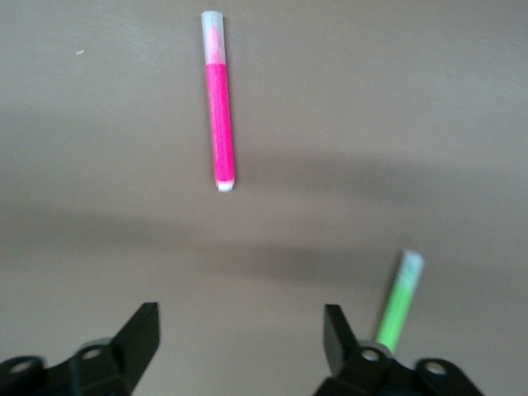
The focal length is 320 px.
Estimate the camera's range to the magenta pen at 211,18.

233 millimeters.

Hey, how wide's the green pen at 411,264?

21 millimeters.

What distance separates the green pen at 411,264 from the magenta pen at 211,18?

271 millimeters.

